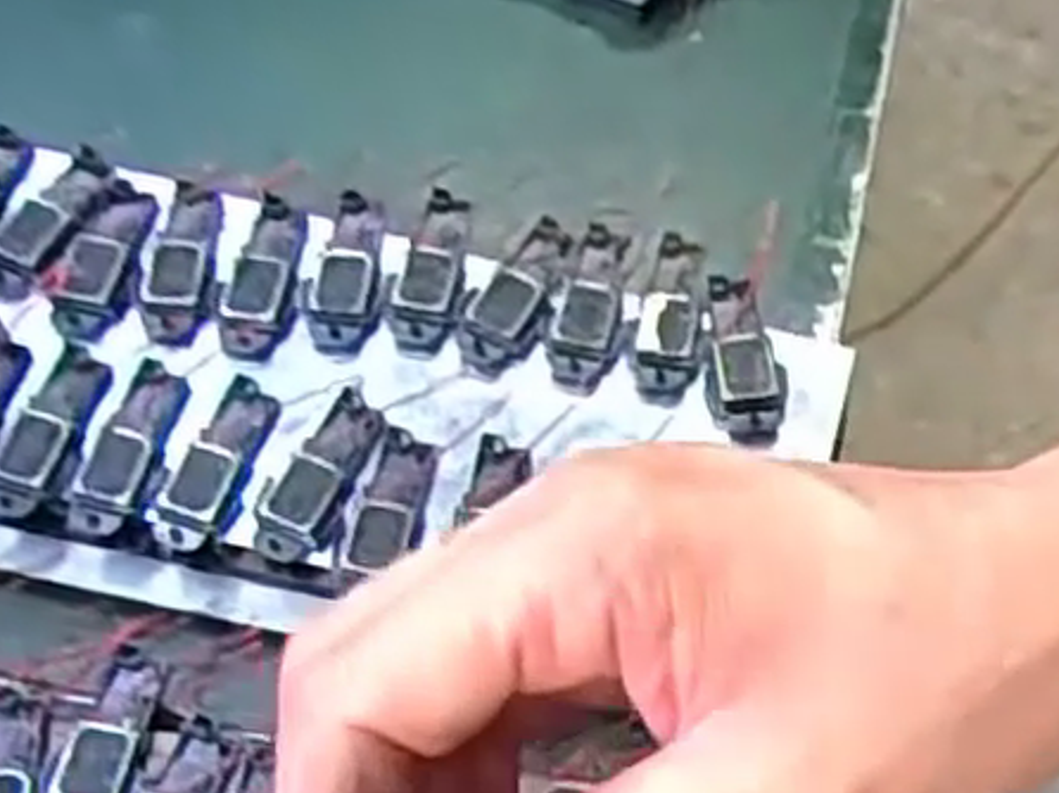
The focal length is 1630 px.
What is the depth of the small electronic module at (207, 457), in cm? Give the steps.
Endpoints: (264, 393), (165, 555)
Physical size ≈ 3.9 cm
Size in the image = √((264 - 165)² + (555 - 393)²) = 190 px
Depth = focal length · physical size / size in the image = 1630 · 3.9 / 190 = 33.5 cm
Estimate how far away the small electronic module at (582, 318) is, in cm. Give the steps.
Endpoints: (608, 227), (571, 391)
Physical size ≈ 3.6 cm
Size in the image = √((608 - 571)² + (391 - 227)²) = 168 px
Depth = focal length · physical size / size in the image = 1630 · 3.6 / 168 = 34.9 cm
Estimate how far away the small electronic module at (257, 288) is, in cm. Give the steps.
Endpoints: (294, 208), (236, 358)
Physical size ≈ 3.5 cm
Size in the image = √((294 - 236)² + (358 - 208)²) = 161 px
Depth = focal length · physical size / size in the image = 1630 · 3.5 / 161 = 35.4 cm
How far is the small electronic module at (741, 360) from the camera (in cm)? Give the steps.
Endpoints: (746, 278), (746, 445)
Physical size ≈ 3.6 cm
Size in the image = 445 - 278 = 167 px
Depth = focal length · physical size / size in the image = 1630 · 3.6 / 167 = 35.1 cm
